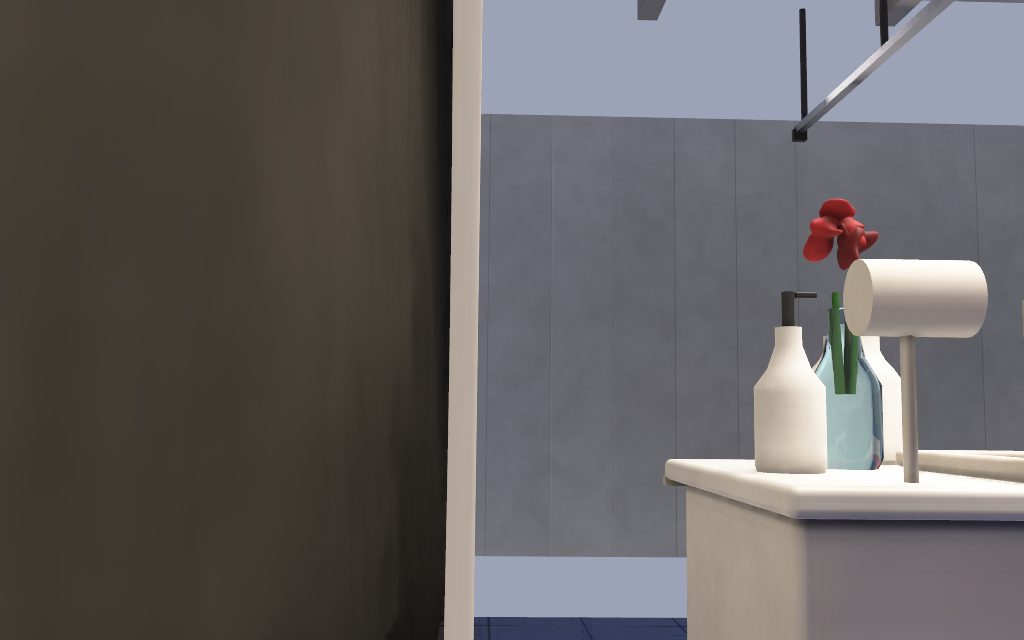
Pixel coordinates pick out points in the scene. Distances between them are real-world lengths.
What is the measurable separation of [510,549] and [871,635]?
5.65 meters

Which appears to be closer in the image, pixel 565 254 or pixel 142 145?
pixel 142 145

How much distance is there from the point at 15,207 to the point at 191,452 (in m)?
0.24

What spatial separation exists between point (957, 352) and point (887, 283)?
6.37 m

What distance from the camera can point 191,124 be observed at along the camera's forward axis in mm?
541

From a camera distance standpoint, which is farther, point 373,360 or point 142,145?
point 373,360

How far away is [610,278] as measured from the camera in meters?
7.06

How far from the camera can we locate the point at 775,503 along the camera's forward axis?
133.4 centimetres

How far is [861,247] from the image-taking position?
1.80 meters

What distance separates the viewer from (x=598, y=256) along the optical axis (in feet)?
23.20

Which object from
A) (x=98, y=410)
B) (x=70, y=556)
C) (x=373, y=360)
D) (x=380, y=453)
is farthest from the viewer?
(x=380, y=453)

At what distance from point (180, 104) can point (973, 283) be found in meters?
1.16

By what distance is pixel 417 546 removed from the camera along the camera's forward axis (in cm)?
272.4

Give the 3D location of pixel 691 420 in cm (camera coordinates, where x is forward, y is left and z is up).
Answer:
(697.6, -128.3, -71.8)

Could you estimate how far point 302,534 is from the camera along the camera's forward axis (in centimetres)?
90.8

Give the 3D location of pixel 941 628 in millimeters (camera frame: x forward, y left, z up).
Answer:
(1338, -589, -423)

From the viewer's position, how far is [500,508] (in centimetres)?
686.5

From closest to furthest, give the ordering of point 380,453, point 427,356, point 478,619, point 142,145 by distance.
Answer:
point 142,145 < point 380,453 < point 427,356 < point 478,619

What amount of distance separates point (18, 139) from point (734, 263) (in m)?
7.00

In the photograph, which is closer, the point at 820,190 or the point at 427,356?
the point at 427,356

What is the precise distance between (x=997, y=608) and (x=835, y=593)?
0.23 metres

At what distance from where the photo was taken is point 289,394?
83.5 cm

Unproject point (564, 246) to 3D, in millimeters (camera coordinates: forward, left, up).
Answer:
(7070, -380, 532)
